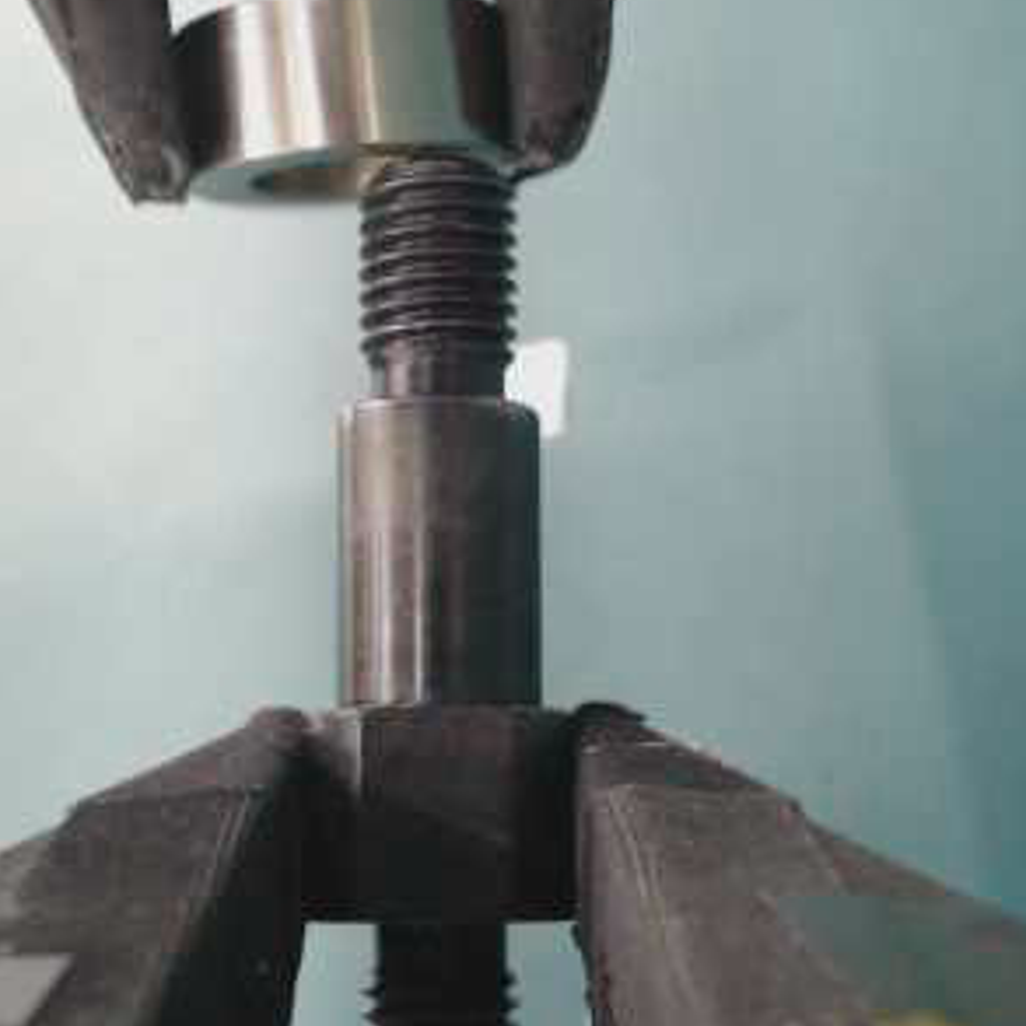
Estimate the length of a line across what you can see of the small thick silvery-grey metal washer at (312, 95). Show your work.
True span ≈ 2.2 cm
Edges: (189, 107), (506, 78)
Span in the image = √((506 − 189)² + (107 − 78)²) = 318 px
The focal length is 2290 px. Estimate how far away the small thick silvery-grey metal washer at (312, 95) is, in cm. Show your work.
Depth = focal length × true span / span in the image = 2290 × 2.2 / 318 = 15.8 cm
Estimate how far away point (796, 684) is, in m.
0.278
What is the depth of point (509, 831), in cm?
15.4
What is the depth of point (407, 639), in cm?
15.7
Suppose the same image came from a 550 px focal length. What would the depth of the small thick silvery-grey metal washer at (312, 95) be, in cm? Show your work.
Depth = focal length × true span / span in the image = 550 × 2.2 / 318 = 3.8 cm
